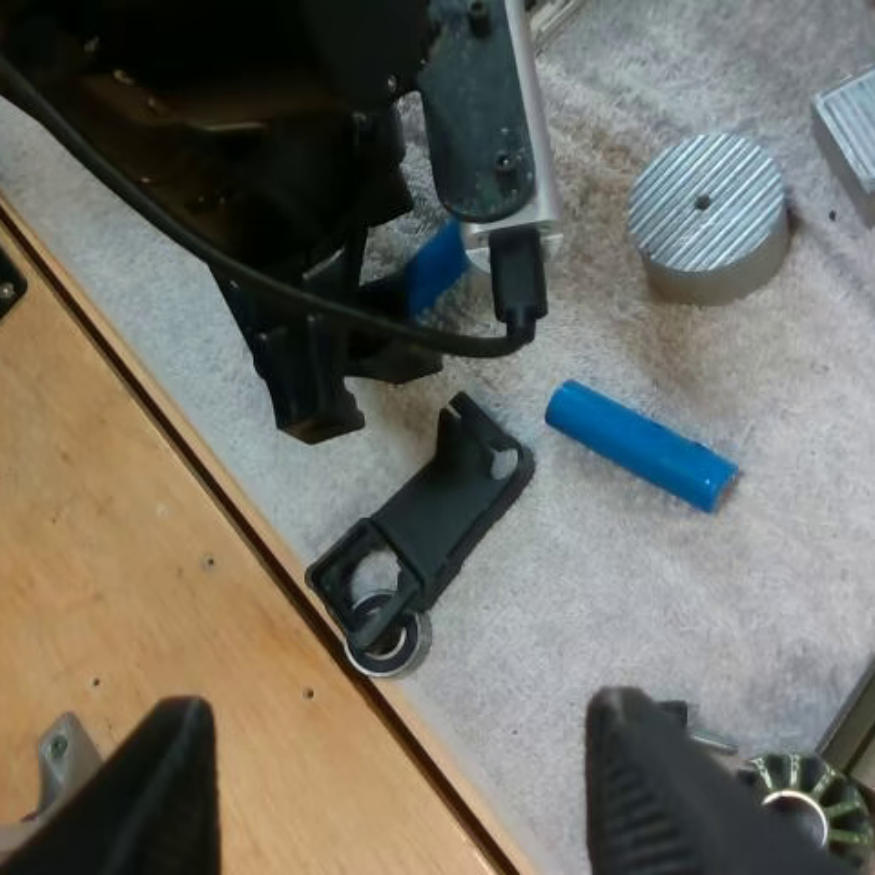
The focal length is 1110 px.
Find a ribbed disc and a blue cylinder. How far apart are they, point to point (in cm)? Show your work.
Ribbed disc: pixel (708, 210), depth ≈ 36.6 cm
Blue cylinder: pixel (668, 460), depth ≈ 36.3 cm
Difference across the image ≈ 8.3 cm
Depth difference = 36.6 − 36.3 = 0.3 cm
Total distance = √(difference across the image² + depth difference²) = √(8.3² + 0.3²) = 8.3 cm
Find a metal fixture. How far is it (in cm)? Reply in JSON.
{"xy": [797, 784], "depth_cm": 30.4}
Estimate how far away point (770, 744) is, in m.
0.344
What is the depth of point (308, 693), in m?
0.418
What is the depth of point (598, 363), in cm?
39.8
